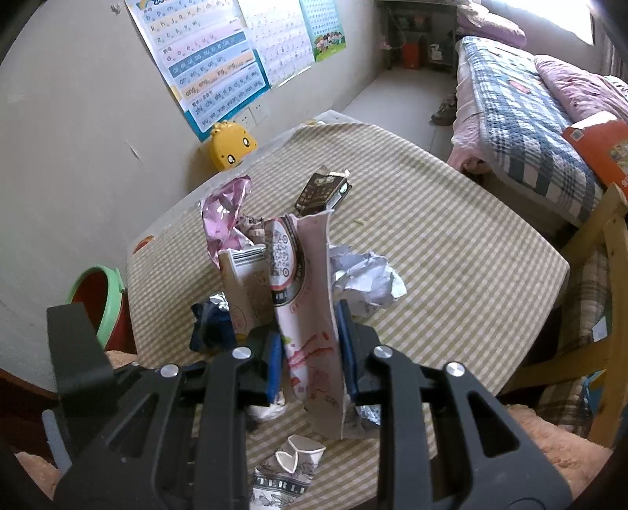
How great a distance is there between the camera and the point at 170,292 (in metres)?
0.30

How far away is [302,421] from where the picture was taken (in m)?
0.18

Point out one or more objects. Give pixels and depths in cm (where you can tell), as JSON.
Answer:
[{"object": "dark small carton", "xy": [321, 192], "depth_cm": 29.6}, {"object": "bed", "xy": [517, 110]}, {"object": "wooden chair", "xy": [618, 268]}, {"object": "yellow chick toy", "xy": [229, 146], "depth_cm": 69.2}, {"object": "green-rimmed red bin", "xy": [102, 297]}]

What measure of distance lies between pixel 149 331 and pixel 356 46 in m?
1.83

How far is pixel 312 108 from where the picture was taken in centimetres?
109.2

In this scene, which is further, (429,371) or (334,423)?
(334,423)

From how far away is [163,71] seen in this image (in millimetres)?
450

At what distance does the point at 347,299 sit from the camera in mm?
198

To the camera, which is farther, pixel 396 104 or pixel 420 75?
pixel 420 75

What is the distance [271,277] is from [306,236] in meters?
0.02

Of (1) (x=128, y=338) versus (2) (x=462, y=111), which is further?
(2) (x=462, y=111)

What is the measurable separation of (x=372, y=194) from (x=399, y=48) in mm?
2179

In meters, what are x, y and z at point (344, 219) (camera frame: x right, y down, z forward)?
(0.040, -0.033, 0.299)

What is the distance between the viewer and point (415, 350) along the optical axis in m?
0.20

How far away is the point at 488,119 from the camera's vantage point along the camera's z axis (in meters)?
0.29

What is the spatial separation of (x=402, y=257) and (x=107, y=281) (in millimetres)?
496

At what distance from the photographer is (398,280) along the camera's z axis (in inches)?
7.36

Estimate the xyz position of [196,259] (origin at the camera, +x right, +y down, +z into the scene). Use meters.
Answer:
(-0.168, 0.020, 0.322)
